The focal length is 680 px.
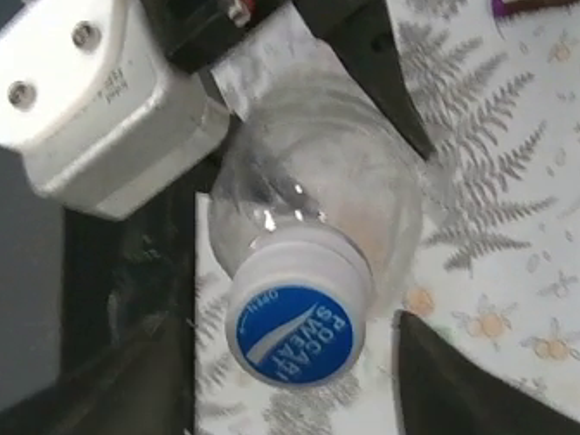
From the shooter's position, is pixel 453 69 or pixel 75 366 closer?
pixel 453 69

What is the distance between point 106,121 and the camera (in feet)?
0.445

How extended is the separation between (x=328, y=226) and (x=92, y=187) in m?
0.052

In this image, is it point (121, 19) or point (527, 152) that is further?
point (527, 152)

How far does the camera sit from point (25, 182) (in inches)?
21.93

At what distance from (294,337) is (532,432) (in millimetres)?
61

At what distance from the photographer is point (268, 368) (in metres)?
0.140

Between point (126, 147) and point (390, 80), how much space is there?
119mm

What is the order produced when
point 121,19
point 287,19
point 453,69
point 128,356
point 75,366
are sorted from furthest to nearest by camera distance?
point 75,366 > point 287,19 > point 453,69 > point 121,19 > point 128,356

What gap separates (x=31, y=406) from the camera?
9.3 centimetres

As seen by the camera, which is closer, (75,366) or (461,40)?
(461,40)

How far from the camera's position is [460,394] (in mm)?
97

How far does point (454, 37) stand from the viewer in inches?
16.04

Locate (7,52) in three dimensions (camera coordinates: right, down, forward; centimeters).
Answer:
(-6.0, -3.5, 14.5)

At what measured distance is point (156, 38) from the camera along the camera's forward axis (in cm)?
13.5

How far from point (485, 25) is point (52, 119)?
321 millimetres

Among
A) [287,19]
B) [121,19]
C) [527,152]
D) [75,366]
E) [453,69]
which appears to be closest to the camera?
[121,19]

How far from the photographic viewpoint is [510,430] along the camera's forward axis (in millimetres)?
83

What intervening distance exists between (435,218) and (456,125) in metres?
0.056

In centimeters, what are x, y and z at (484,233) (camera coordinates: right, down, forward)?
(11.0, 0.9, 38.5)

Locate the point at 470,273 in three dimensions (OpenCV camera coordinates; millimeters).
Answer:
(103, 32, 385)

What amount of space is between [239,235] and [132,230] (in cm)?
34.7

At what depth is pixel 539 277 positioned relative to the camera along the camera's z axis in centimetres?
36.8
